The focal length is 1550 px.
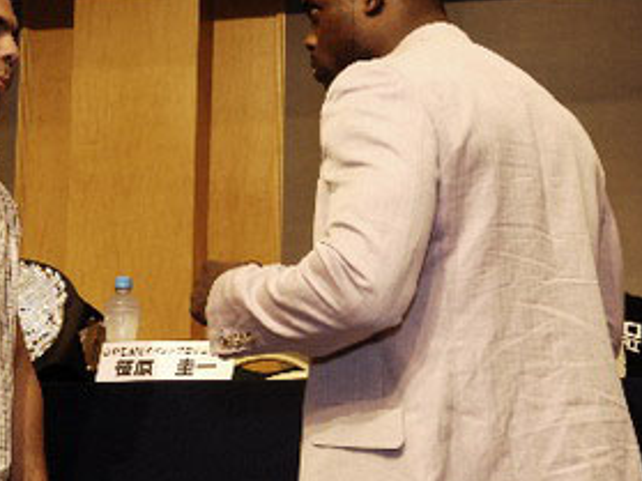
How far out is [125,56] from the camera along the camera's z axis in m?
4.31

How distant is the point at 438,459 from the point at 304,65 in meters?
2.61

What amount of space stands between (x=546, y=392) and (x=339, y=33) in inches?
23.0

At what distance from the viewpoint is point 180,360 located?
287cm

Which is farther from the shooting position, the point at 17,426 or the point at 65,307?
the point at 65,307

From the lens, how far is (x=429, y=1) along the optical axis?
7.05ft

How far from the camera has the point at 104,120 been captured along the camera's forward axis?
4.30 m

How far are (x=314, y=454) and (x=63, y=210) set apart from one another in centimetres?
265

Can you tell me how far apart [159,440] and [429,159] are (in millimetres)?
774

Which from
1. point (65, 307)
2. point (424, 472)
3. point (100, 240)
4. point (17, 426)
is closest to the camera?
point (424, 472)

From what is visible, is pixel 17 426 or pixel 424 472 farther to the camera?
pixel 17 426

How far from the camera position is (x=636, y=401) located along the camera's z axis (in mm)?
2255

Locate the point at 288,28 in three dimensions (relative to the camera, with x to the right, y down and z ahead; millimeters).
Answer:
(-90, -594, 4346)

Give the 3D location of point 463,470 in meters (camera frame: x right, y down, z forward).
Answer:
(0.17, 0.27, 1.86)

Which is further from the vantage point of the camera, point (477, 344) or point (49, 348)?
point (49, 348)

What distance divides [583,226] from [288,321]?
40 cm

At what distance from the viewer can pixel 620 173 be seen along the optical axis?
409 centimetres

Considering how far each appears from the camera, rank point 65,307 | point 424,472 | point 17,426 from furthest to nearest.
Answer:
1. point 65,307
2. point 17,426
3. point 424,472

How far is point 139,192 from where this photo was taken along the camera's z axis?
14.0 feet

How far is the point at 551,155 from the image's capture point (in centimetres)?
200

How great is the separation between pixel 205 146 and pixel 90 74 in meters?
0.38

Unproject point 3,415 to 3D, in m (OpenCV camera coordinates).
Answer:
(-0.46, 0.26, 2.25)

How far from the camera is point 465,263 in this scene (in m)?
1.89
